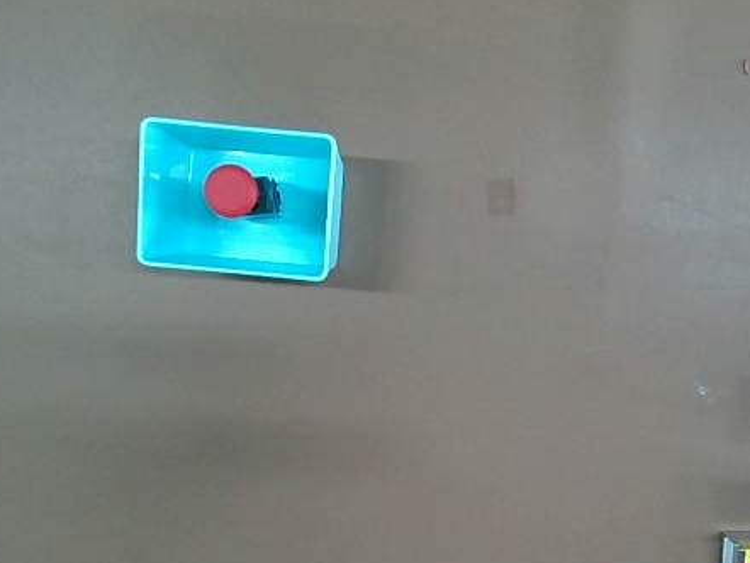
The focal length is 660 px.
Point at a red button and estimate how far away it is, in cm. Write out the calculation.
Location: (231, 190)
Edge pixels: (212, 172), (250, 210)
Size in the image = √((250 − 212)² + (210 − 172)²) = 54 px
Actual size ≈ 3.8 cm
Distance from the camera = focal length × actual size ÷ size in the image = 660 × 3.8 ÷ 54 = 46.4 cm
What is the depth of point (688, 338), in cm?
57.8
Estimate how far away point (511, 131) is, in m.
0.552
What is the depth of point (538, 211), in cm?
56.1
